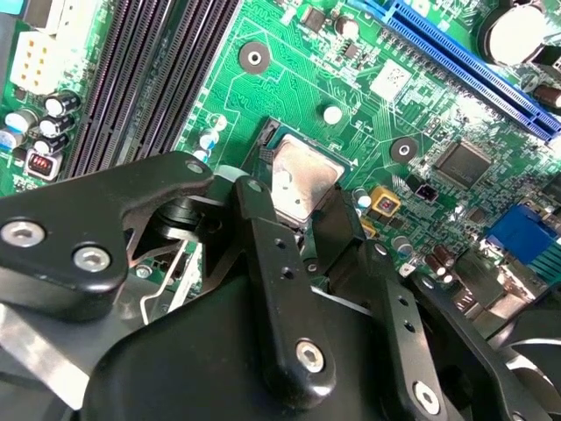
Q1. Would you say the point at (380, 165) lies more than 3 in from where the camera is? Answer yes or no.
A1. Yes.

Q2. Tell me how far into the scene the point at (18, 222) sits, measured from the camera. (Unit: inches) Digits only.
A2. 2.4

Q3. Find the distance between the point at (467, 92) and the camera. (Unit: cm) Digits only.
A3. 14.2

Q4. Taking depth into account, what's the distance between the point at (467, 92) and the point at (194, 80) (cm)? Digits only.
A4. 11.1

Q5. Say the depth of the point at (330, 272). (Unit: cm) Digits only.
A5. 12.9

